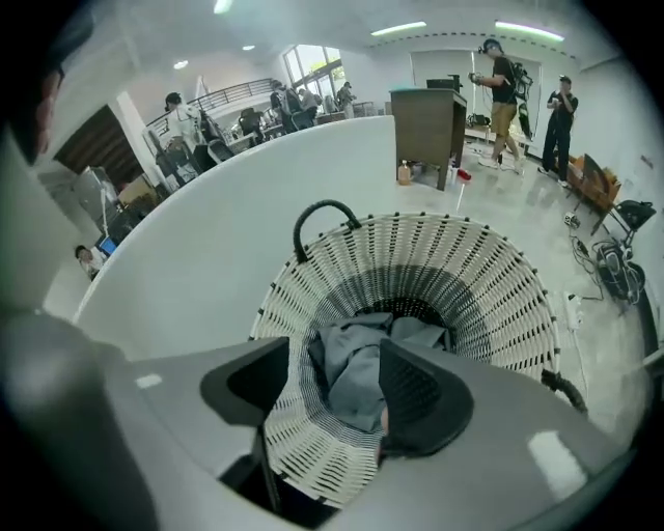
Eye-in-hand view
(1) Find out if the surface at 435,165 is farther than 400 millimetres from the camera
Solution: yes
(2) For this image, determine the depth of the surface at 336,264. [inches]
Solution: about 12.5 inches
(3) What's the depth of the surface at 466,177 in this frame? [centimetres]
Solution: about 114.0 centimetres
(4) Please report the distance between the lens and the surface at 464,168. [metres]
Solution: about 1.350 metres
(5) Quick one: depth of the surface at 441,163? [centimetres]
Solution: about 93.1 centimetres
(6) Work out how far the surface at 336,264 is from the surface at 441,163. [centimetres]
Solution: about 126.2 centimetres
